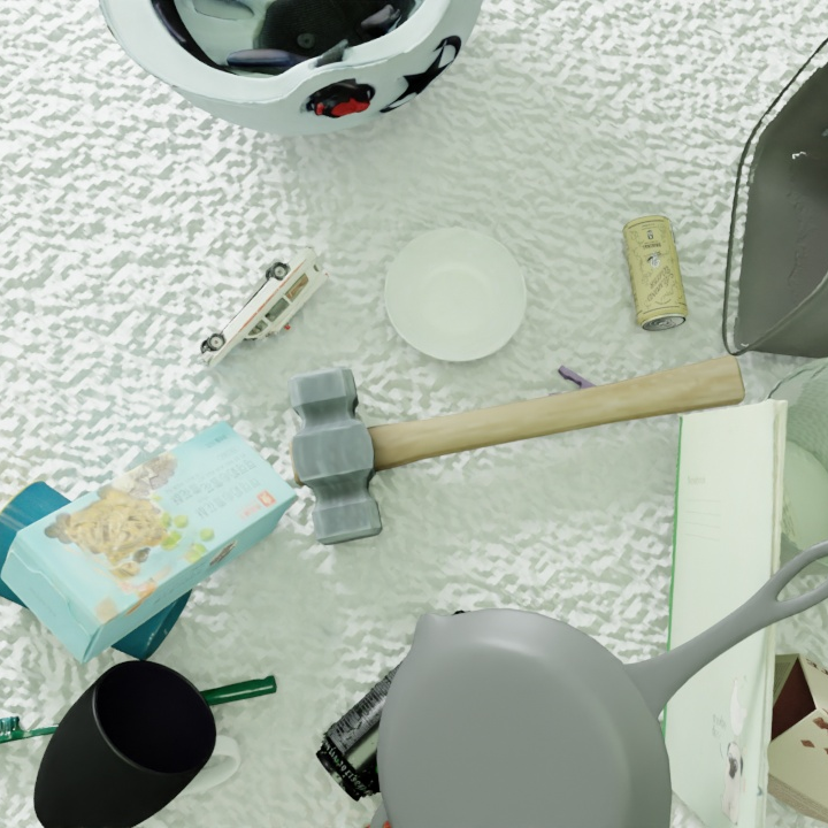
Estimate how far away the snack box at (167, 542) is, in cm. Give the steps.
Endpoints: (33, 613), (259, 453)
Physical size ~ 17.5 cm
Size in the image = sqrt((259 - 33)**2 + (613 - 453)**2) = 277 px
Focal length ~ 1060 px
Distance = focal length * physical size / size in the image = 1060 * 17.5 / 277 = 67.0 cm
